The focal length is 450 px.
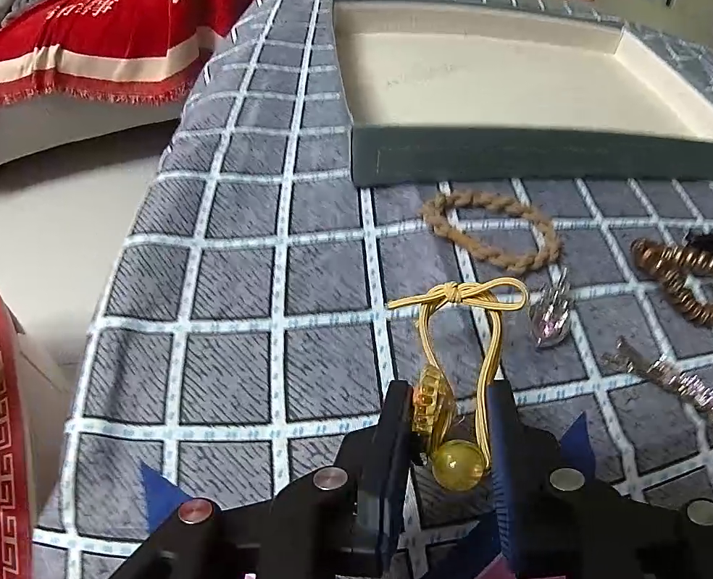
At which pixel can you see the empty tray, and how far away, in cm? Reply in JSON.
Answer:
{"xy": [374, 161], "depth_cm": 20.0}

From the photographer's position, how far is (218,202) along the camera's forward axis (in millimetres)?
209

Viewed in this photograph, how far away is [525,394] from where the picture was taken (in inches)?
5.79

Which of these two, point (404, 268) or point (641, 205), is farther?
point (641, 205)

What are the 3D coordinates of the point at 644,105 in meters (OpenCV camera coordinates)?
(0.227, -0.153, 0.286)

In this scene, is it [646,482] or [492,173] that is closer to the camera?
[646,482]

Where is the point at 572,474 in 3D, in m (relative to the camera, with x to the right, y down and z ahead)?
(0.040, 0.037, 0.074)

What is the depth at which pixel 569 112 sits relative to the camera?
0.855 ft

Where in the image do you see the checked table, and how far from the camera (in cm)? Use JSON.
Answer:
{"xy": [229, 292], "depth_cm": 17.9}

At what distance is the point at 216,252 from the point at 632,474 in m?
0.19

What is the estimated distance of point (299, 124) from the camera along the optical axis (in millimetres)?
252

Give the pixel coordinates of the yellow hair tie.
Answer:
(490,357)

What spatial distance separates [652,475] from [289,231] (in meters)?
0.18

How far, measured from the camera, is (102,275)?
90.4cm

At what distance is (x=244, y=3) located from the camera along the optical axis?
2.498 feet

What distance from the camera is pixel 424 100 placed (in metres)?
0.26

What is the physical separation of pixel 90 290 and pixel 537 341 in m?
0.99

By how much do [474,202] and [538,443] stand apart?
0.14 m

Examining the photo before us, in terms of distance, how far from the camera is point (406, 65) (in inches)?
11.46

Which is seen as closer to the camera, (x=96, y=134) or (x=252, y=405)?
(x=252, y=405)
